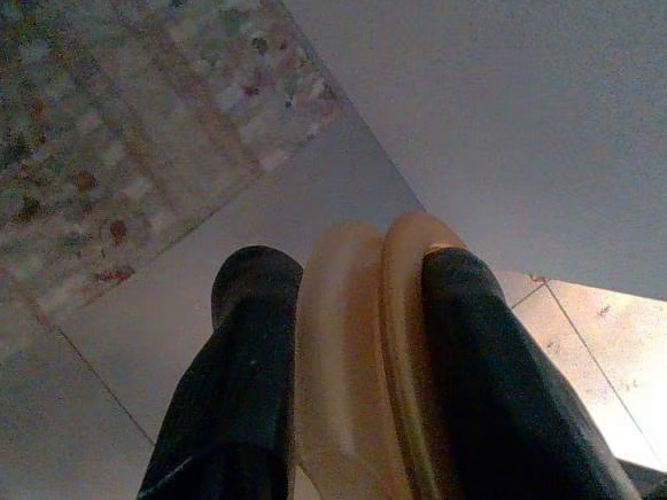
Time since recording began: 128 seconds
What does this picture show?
Two black gripper fingers hold a tan, rounded object above a tiled floor, with a faded patterned rug at the upper left.
What is the distance between the point at [350, 388] and the spot at pixel [320, 39], measured point to point, in m? Leave out the unit.
0.578
Taking depth into account, what's the distance between the spot at pixel [622, 163] and the spot at pixel [123, 122], in m? Leave out the unit.
0.579
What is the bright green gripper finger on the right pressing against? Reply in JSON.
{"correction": "the gripper finger on the right is black, not bright green", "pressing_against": "a tan, rounded object"}
Give me the depth of the point at [350, 388]. (in m) Leave out the unit.
0.064
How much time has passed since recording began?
128 seconds have passed since recording began.
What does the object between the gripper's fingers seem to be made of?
It seems to be made of smooth plastic.
